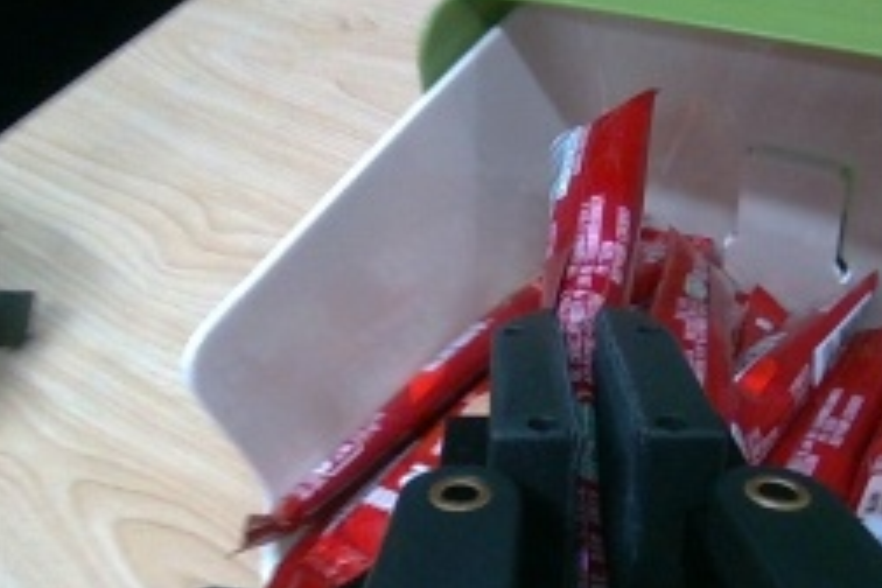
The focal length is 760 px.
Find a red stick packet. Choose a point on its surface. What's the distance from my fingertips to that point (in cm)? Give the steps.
Where the fingertips would meet: pixel (559, 386), depth ≈ 11.2 cm
Red stick packet: pixel (792, 358), depth ≈ 17.0 cm
Ahead = object depth - fingertip depth = 17.0 - 11.2 = 5.8 cm
Right of the fingertips ≈ 5.7 cm
Down from the fingertips ≈ -0.3 cm
Straight-line distance = √(ahead² + right² + down²) = √(5.8² + 5.7² + (-0.3)²) = 8.1 cm
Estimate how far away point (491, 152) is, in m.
0.189
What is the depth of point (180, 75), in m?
0.440
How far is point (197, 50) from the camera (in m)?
0.454
